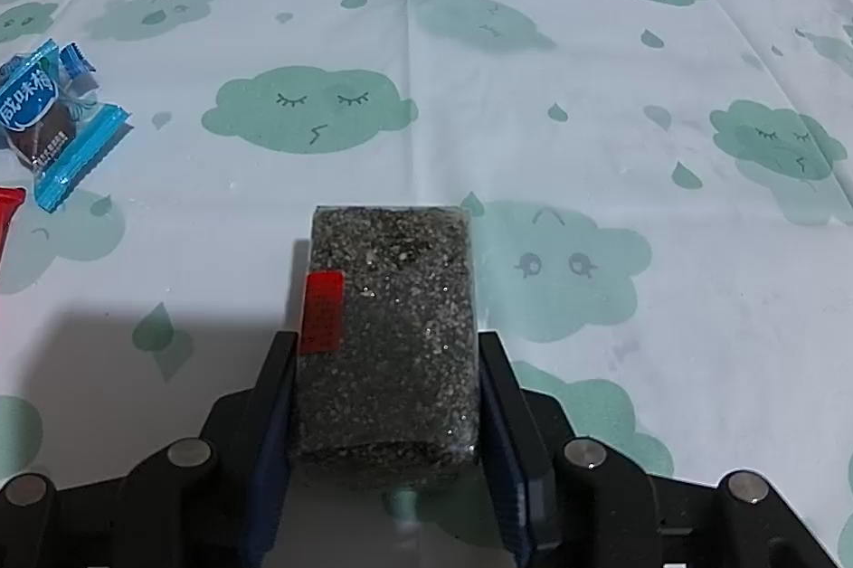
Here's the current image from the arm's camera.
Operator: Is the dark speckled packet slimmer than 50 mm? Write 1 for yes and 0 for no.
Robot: 1
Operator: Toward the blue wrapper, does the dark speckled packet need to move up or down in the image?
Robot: Up.
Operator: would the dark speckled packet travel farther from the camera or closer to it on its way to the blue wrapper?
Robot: Farther.
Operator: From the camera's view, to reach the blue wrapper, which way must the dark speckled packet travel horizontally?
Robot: Left.
